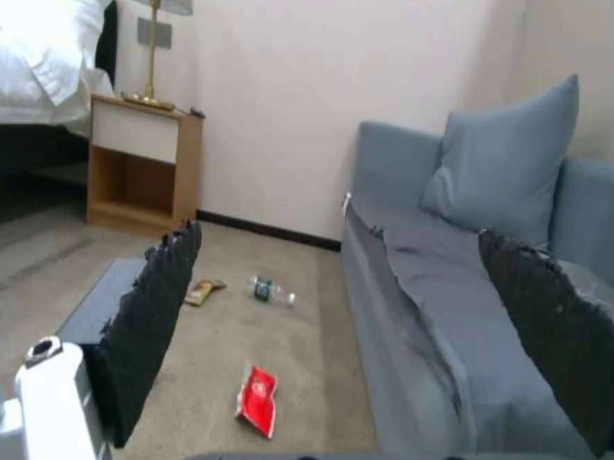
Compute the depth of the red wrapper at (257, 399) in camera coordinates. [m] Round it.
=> 0.78
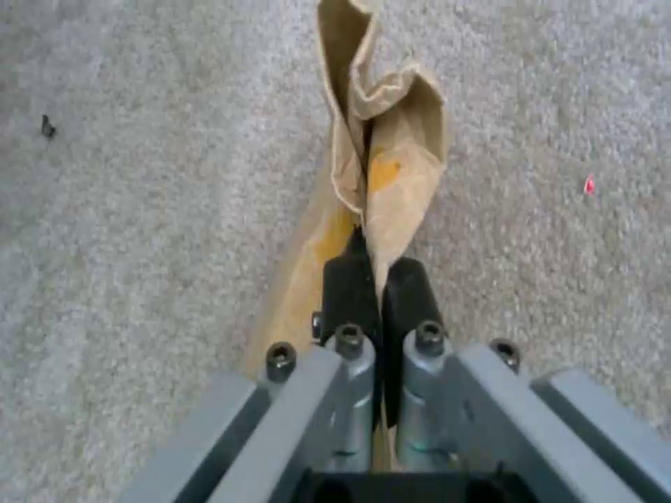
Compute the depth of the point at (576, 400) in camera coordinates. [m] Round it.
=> 0.07
